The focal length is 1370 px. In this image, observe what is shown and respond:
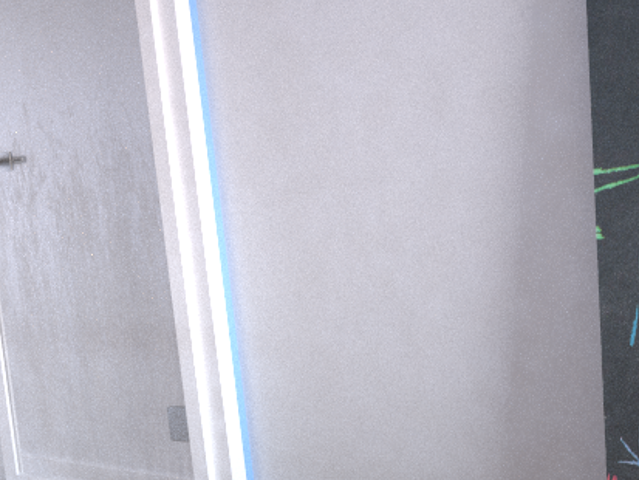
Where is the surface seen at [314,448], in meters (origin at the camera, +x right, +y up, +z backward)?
(-0.01, -0.58, -3.79)

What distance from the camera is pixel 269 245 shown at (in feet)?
12.4

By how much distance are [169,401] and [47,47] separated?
3.69ft

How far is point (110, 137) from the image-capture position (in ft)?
13.1

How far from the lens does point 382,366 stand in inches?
141

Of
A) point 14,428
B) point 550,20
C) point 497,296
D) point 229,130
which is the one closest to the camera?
point 550,20

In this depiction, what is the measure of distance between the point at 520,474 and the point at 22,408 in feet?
5.92

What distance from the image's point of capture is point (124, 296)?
13.3 ft

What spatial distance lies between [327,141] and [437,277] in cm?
48

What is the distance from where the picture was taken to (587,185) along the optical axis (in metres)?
3.11

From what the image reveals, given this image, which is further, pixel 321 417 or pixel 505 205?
pixel 321 417

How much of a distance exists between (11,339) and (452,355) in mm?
1646

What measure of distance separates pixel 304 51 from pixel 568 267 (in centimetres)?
94

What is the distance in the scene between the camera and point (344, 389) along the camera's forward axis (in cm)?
369

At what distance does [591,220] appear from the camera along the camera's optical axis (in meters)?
3.12

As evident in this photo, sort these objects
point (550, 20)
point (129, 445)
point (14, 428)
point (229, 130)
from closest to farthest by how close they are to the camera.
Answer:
point (550, 20) < point (229, 130) < point (129, 445) < point (14, 428)

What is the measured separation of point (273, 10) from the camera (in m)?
3.66

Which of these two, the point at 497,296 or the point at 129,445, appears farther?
the point at 129,445

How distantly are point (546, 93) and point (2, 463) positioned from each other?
261 centimetres

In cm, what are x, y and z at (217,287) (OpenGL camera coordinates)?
(-29, -13, -387)

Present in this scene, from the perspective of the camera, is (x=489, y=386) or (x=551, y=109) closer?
(x=551, y=109)

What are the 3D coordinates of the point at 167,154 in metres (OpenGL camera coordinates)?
(-0.43, 0.24, -3.84)

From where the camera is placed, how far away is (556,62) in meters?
3.12
